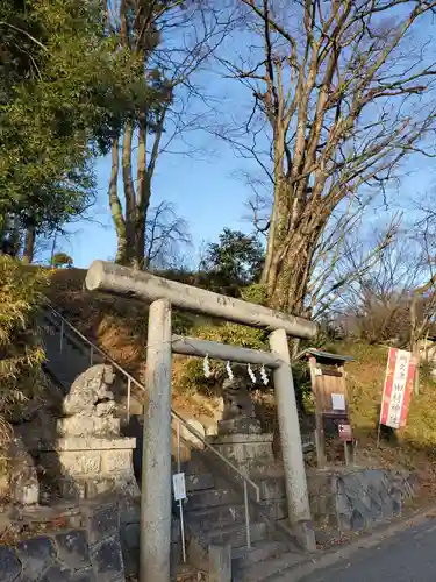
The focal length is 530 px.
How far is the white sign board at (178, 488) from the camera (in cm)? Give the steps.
Opposite edges: (178, 472), (180, 500)
True size: about 33.6 cm
Apparent size = sqrt((180 - 178)^2 + (500 - 472)^2) = 28 px
Distance from the camera = focal length * true size / apparent size = 530 * 33.6 / 28 = 636.0 cm
